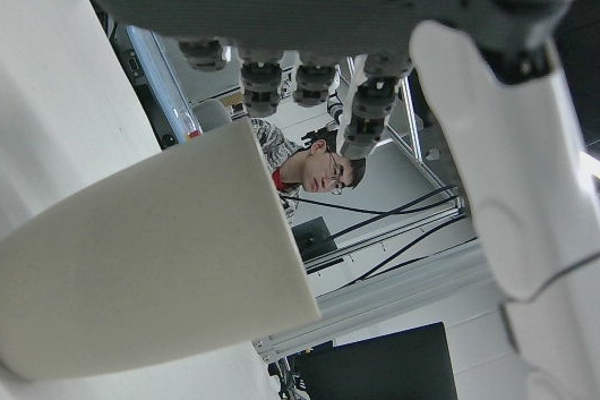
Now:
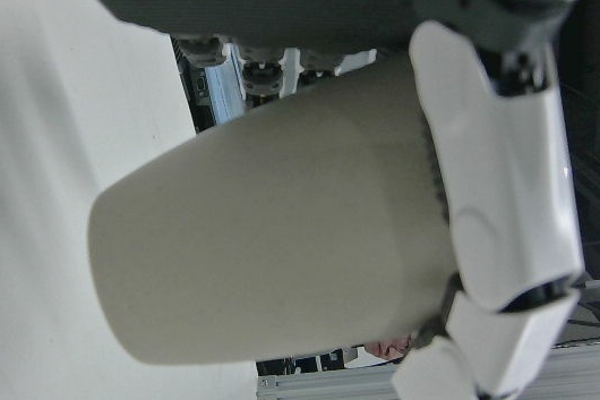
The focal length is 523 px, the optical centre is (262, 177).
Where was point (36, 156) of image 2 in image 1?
[53, 176]
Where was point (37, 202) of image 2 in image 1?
hidden
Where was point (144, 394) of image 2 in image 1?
[180, 359]
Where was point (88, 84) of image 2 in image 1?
[64, 95]
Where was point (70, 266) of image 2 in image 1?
hidden
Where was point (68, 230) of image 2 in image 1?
hidden
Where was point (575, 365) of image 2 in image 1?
hidden
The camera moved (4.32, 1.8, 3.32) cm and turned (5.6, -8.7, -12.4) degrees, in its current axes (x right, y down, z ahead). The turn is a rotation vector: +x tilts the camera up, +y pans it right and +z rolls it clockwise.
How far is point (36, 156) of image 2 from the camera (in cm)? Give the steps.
Match in image 1: (53, 176)
Lens distortion: small
Without the rotation = (53, 176) rotated by (-5.6, 8.7, 12.4) degrees = (139, 191)
Disparity in x = 139 - 36 = 103 px
Pixels from centre = 139 - 262 = -123 px
Depth = (focal length * move right - pixels from centre * move ahead) / disparity = (523 * 4.32 - (-123) * 3.32) / 103 = (2259.36 - (-408.36)) / 103 = 2667.72 / 103 = 25.9 cm
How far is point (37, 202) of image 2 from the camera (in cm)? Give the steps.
Match in image 1: hidden, so can't triangulate
Estimated depth ~ 25.3 cm
